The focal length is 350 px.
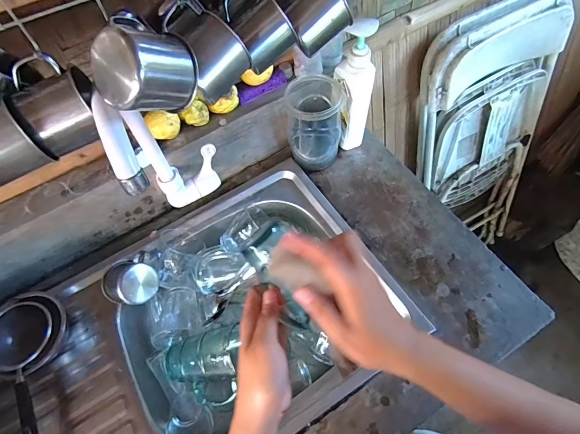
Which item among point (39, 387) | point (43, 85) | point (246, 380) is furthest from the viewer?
point (39, 387)

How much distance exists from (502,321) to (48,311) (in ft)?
2.259

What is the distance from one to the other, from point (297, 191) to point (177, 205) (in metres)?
0.219

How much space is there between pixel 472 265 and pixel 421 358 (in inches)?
12.39

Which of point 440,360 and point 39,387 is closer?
point 440,360

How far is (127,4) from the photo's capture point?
500 mm

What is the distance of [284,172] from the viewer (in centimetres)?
67.0

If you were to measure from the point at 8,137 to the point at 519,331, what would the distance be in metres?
0.659

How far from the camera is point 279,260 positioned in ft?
1.030

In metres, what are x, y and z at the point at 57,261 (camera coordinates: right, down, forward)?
(-0.407, 0.078, 0.614)

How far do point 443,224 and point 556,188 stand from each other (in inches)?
41.26

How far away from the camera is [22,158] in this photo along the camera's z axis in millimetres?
313

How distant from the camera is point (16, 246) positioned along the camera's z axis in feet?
1.819

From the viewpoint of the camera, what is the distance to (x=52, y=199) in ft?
1.829

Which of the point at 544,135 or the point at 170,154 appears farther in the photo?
the point at 544,135

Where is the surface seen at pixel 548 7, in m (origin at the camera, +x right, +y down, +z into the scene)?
(0.607, -0.493, 0.808)

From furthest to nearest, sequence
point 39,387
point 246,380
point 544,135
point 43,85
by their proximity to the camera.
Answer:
point 544,135, point 39,387, point 43,85, point 246,380

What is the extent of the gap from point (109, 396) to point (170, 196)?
0.311 meters

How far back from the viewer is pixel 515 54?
878mm

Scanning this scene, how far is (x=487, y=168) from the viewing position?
3.464 ft

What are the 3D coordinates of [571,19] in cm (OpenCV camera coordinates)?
(68.6, -48.2, 83.7)

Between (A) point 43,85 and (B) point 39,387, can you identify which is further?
(B) point 39,387

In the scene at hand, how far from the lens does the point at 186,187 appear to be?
1.855 ft
